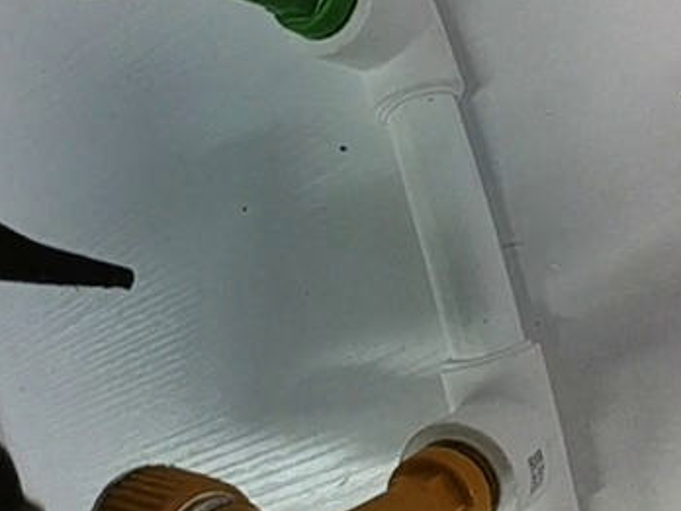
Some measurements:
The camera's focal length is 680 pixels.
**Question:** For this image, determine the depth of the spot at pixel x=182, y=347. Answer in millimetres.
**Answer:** 263

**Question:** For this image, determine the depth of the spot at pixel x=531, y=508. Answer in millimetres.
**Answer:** 200

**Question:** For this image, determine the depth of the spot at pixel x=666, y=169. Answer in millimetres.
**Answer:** 220

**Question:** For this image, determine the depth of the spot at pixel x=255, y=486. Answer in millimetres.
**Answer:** 251

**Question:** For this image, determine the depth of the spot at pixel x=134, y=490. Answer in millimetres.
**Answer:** 143

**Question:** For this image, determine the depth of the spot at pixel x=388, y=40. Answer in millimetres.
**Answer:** 211

